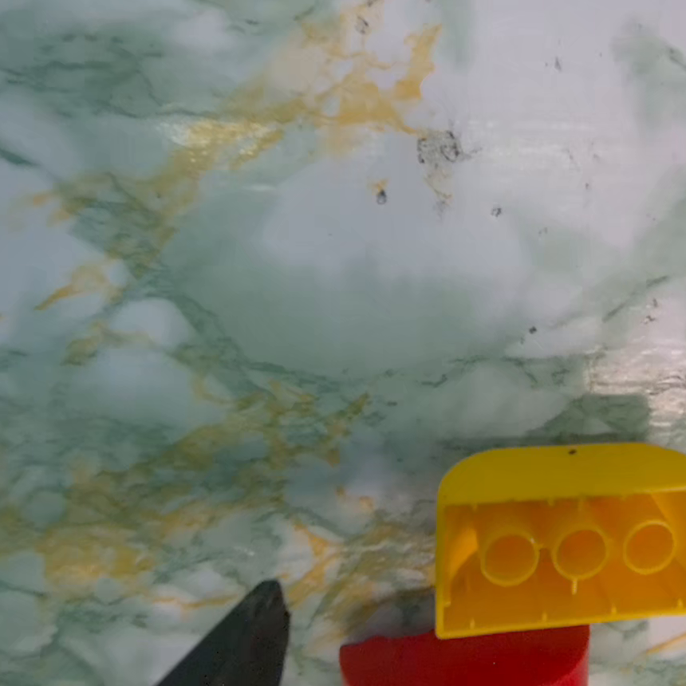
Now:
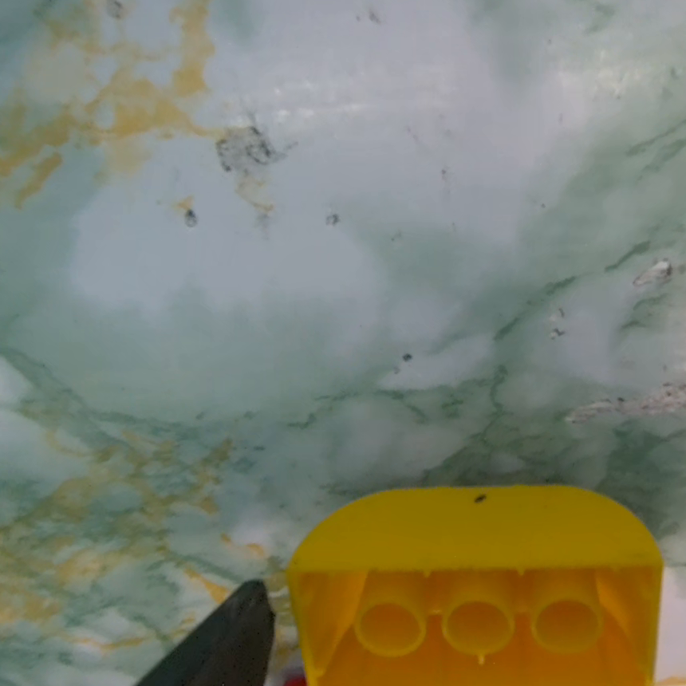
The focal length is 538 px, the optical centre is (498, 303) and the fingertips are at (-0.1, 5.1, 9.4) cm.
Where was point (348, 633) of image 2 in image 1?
[473, 566]
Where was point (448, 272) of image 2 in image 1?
[577, 263]
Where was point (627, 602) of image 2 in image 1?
out of view
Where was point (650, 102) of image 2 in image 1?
out of view
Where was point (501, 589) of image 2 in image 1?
[601, 519]
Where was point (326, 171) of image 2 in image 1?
[500, 173]
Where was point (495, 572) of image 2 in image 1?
[602, 501]
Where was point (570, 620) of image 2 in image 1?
[653, 544]
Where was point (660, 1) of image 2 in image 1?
out of view
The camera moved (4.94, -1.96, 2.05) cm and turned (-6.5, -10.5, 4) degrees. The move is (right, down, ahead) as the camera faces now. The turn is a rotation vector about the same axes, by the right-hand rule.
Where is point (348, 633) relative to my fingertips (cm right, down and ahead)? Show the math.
Match in image 1: (473, 566)
Lens distortion: small
With the camera's turn undone = (473, 566) rotated by (6.5, 10.5, -4) degrees = (587, 494)
Disparity in x = 587 − 348 = 239 px
Pixels from centre = 587 − 498 = 89 px
Depth = (focal length × move right − pixels from centre × move ahead) ÷ disparity = (538 × 4.94 − 89 × 2.05) ÷ 239 = (2657.72 − 182.45) ÷ 239 = 2475.27 ÷ 239 = 10.4 cm
Right of the camera ≈ -2.9 cm
Down from the camera ≈ 6.0 cm
Offset = (right, down, depth) − fingertips = (-2.9, 6.0, 10.4) − (-0.1, 5.1, 9.4) = (-2.8, 0.9, 1.0) cm
If I closed now, would that point be between the fingertips? maybe
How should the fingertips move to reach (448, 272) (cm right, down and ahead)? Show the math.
Match in image 1: (577, 263)
Lens distortion: small
With the camera's turn undone = (577, 263) rotated by (6.5, 10.5, -4) degrees = (678, 188)
Disparity in x = 678 − 448 = 230 px
Pixels from centre = 678 − 498 = 180 px
Depth = (focal length × move right − pixels from centre × move ahead) ÷ disparity = (538 × 4.94 − 180 × 2.05) ÷ 230 = (2657.72 − 369) ÷ 230 = 2288.72 ÷ 230 = 10.0 cm
Right of the camera = (x − centre x) × depth ÷ focal length = (448 − 498) × 10.0 ÷ 538 = -0.9 cm
Down from the camera = (y − centre y) × depth ÷ focal length = (272 − 303) × 10.0 ÷ 538 = -0.6 cm
Offset = (right, down, depth) − fingertips = (-0.9, -0.6, 10.0) − (-0.1, 5.1, 9.4) = (-0.8, -5.7, 0.6) cm
If I closed now, would that point be between the fingertips? no
